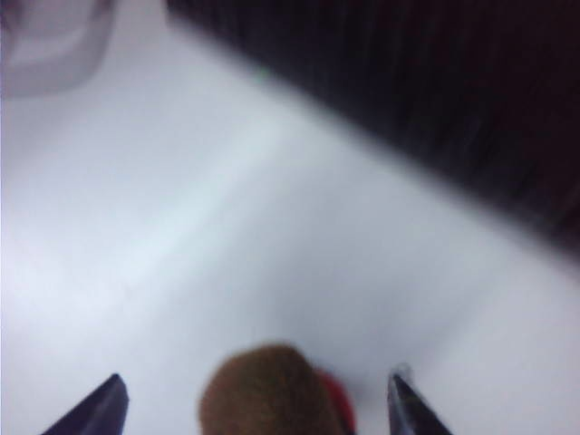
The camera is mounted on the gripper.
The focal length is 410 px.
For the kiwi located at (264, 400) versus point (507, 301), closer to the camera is the kiwi located at (264, 400).
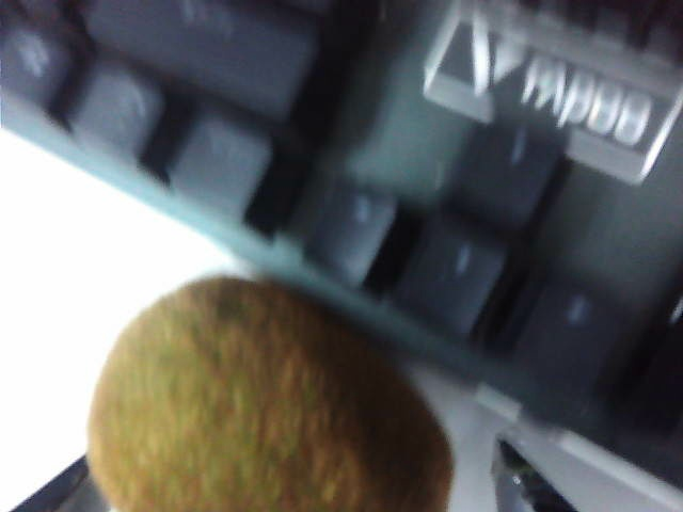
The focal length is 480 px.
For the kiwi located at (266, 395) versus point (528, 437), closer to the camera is the kiwi located at (266, 395).
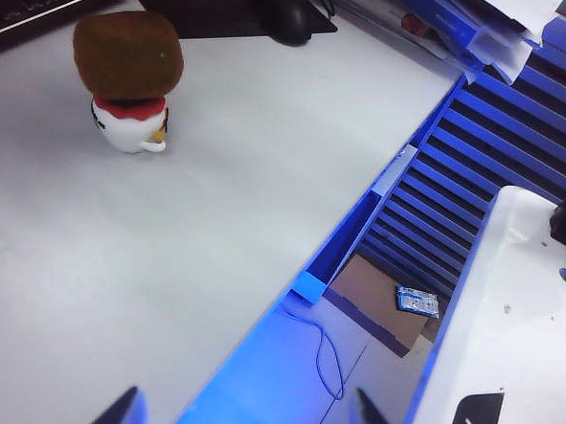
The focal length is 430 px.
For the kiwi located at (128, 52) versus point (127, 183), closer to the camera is the kiwi located at (128, 52).
